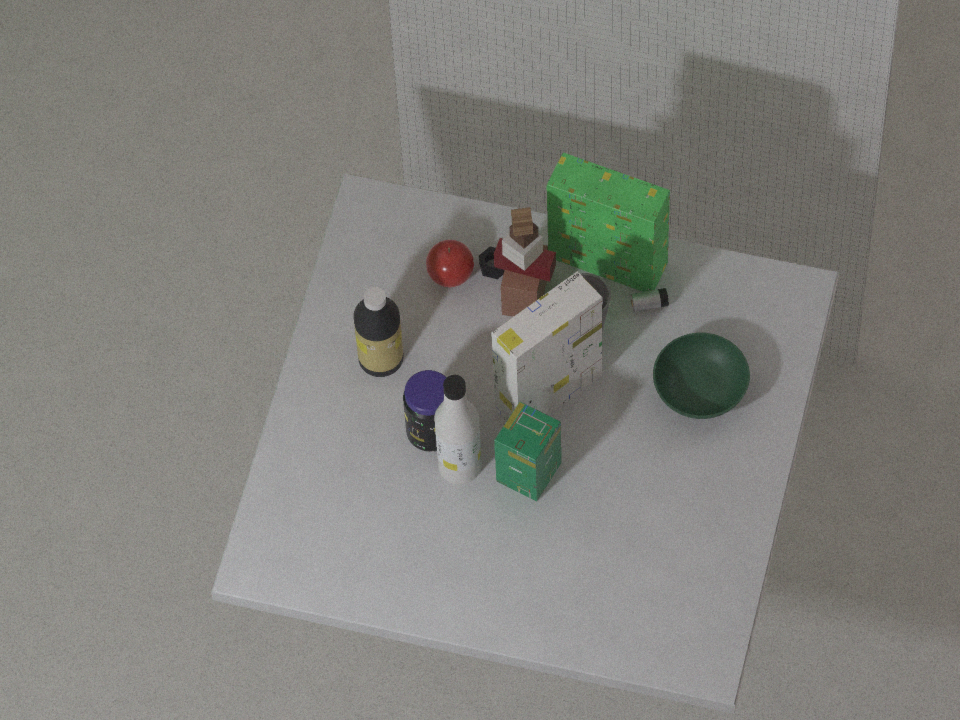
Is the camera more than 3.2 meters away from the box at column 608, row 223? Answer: yes
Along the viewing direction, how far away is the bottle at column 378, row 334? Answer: about 5.23 meters
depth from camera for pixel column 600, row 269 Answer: about 5.39 meters
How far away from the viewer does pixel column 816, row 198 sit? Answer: about 5.80 meters
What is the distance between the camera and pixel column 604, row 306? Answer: about 5.33 meters
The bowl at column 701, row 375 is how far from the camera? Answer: about 5.32 meters
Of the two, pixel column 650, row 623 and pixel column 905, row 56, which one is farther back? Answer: pixel column 905, row 56
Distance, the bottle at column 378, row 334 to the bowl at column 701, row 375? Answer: about 0.46 meters
